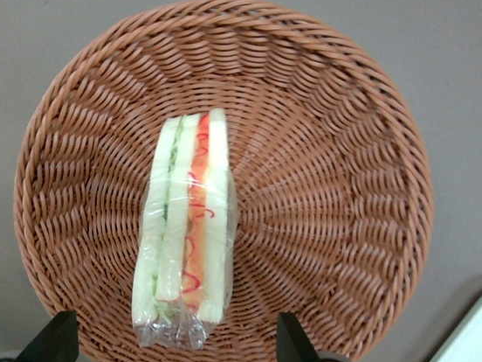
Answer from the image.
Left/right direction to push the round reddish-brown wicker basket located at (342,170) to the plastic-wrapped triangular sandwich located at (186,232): left.
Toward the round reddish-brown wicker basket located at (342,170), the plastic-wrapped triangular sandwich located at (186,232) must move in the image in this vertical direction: up.
